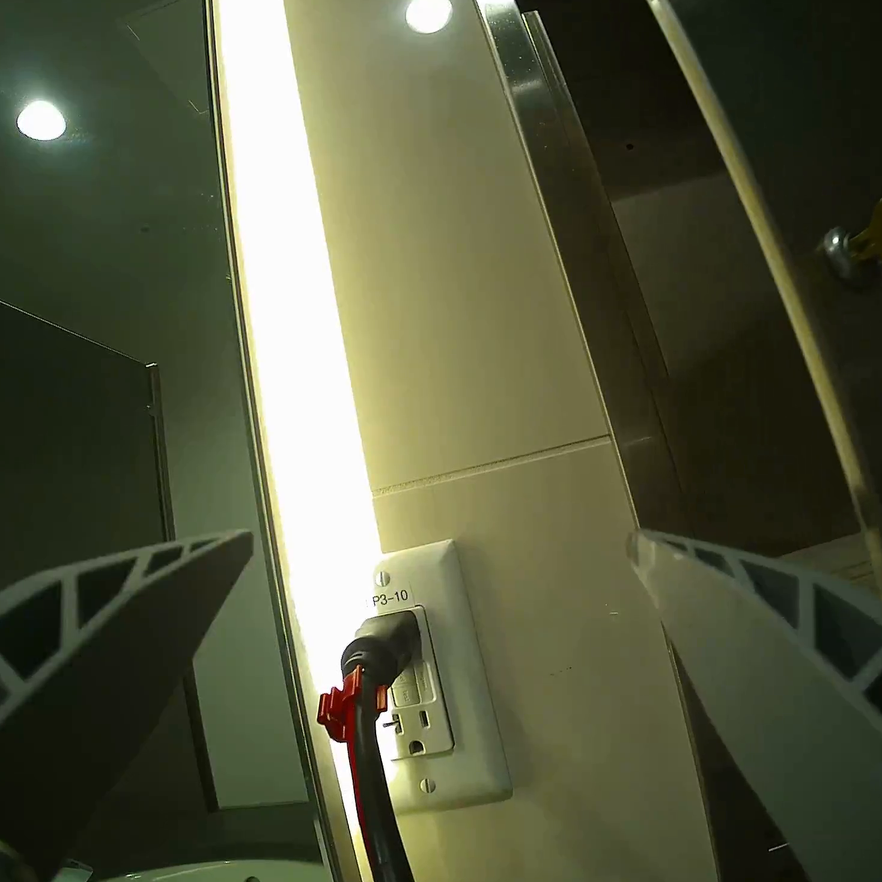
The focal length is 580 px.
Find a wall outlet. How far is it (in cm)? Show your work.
Pixel: (442, 681)
Endpoints: (401, 551), (455, 806)
Apparent span = √((455 - 401)² + (806 - 551)²) = 261 px
Actual span ≈ 12.1 cm
Distance from the camera = focal length × actual span / apparent span = 580 × 12.1 / 261 = 26.9 cm
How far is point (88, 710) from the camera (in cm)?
6.7
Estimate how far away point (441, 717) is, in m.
0.255
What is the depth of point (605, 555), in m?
0.271
